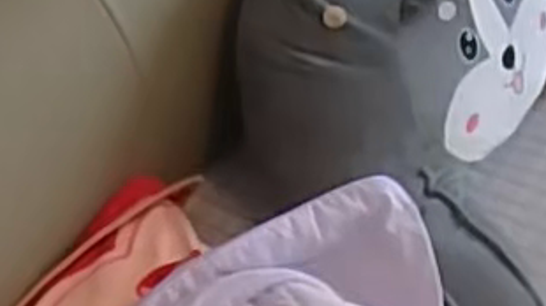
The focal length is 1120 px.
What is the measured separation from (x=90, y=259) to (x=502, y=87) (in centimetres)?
45.7

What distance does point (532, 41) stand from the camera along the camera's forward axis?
118.7 cm

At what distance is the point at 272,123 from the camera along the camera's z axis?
104.6 cm

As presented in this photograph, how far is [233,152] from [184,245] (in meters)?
0.163

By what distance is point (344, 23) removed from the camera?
0.990 m

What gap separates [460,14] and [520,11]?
12.1 cm

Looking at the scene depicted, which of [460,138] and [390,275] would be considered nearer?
[390,275]

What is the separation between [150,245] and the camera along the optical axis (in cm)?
95.1

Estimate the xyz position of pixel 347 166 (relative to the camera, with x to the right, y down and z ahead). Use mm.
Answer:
(69, 12, 1024)

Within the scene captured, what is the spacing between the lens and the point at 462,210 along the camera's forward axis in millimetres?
1016

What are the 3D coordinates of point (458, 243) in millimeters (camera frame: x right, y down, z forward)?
(161, 79, 966)

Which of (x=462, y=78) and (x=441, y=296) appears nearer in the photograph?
(x=441, y=296)

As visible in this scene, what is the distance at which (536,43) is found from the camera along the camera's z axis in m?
1.194

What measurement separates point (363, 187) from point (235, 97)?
0.174 metres

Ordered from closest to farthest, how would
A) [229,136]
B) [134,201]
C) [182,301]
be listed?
1. [182,301]
2. [134,201]
3. [229,136]

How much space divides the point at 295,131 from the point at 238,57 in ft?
0.295

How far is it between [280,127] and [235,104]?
6.3 centimetres

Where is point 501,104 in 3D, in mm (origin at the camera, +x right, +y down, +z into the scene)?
(235, -50, 1137)

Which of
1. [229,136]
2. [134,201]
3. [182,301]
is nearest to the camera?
[182,301]

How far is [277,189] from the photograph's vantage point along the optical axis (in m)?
1.068

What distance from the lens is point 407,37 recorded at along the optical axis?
1013 mm

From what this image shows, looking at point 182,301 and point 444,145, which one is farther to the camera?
point 444,145

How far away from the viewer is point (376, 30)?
1.003 m
